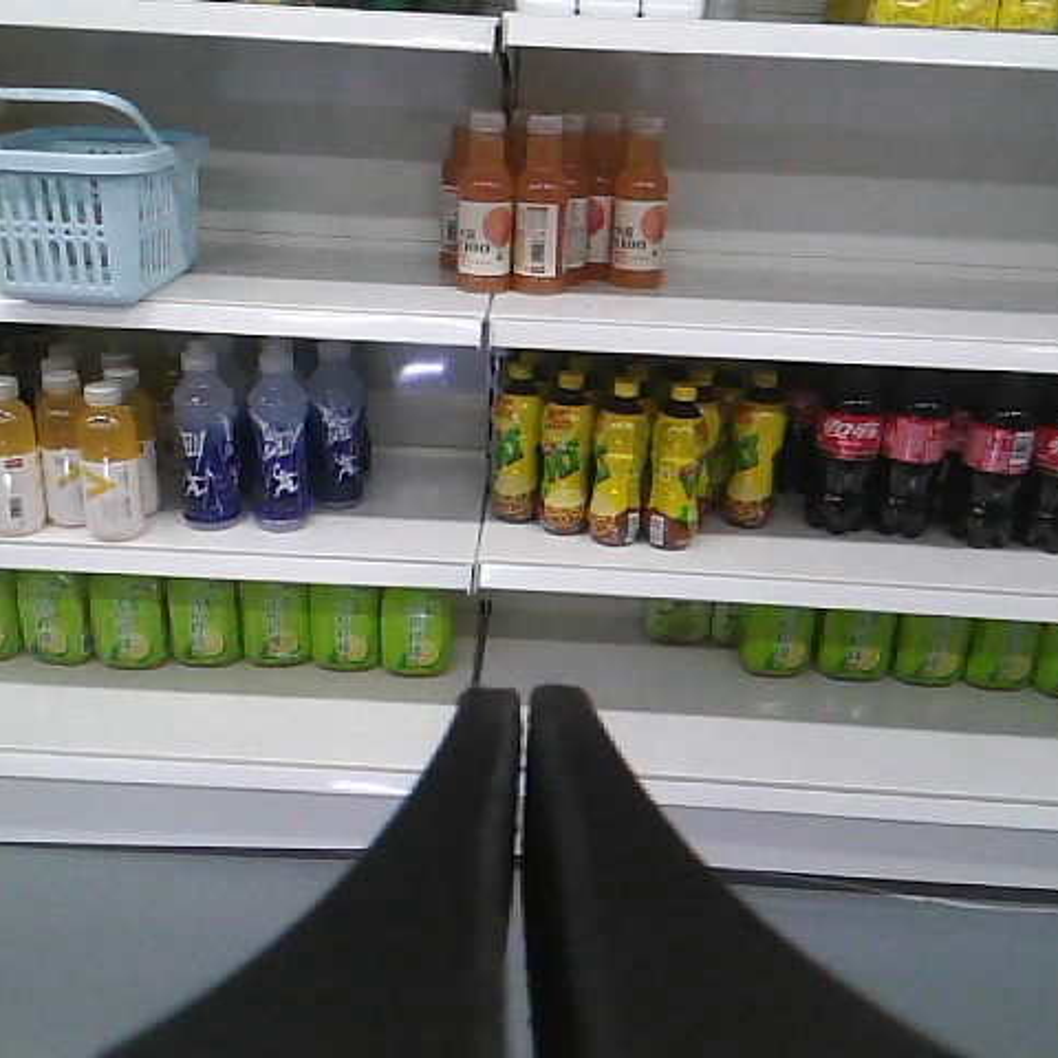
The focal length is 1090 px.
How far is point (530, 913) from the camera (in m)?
0.111
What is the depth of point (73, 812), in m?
1.395
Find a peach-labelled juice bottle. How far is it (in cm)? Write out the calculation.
Pixel: (486, 186)
Opposite edges: (483, 292), (488, 111)
Span in pixels = √((488 − 483)² + (292 − 111)²) = 181 px
Actual span ≈ 19.8 cm
Depth = focal length × actual span / span in pixels = 1090 × 19.8 / 181 = 119.2 cm
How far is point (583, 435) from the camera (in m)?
1.322
